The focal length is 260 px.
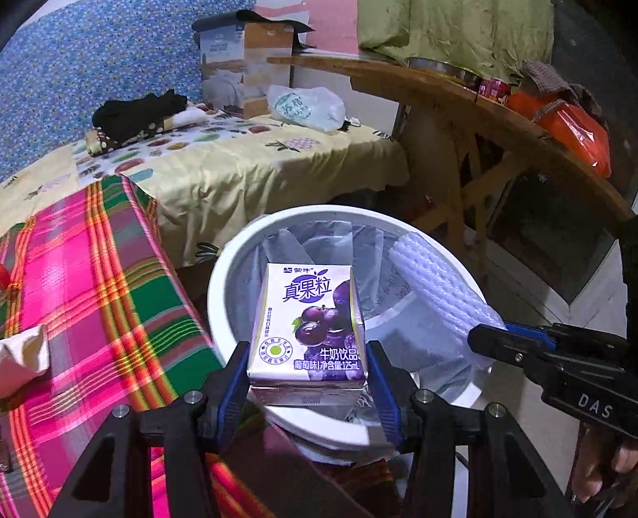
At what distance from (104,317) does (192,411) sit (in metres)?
0.14

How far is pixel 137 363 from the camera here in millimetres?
123

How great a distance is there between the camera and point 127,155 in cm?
59.9

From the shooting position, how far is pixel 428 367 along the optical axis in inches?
8.83

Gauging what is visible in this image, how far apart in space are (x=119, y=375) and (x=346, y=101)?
4.039 ft

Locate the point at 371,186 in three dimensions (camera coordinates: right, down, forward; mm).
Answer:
(187, -263, 892)

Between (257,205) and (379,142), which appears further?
(379,142)

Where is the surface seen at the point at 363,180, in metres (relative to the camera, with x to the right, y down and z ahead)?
(0.153, -0.272, 0.849)

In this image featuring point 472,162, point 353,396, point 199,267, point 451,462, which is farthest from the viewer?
point 472,162

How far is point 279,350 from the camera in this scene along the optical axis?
0.10m

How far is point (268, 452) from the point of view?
0.10 metres

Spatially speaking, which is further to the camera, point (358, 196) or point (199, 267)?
point (358, 196)

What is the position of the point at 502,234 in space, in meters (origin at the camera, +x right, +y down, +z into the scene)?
(0.831, -0.127, 0.954)

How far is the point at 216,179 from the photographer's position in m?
0.52

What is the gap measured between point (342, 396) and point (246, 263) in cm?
14.9

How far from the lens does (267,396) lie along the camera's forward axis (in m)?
0.10

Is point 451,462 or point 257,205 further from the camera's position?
point 257,205

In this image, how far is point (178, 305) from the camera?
16.4 centimetres

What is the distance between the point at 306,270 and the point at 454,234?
0.47 meters

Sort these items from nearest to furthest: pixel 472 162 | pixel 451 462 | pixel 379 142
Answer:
pixel 451 462, pixel 472 162, pixel 379 142

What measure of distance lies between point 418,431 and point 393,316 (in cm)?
26.8

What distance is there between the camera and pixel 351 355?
0.10 metres

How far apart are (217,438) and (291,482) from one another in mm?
71
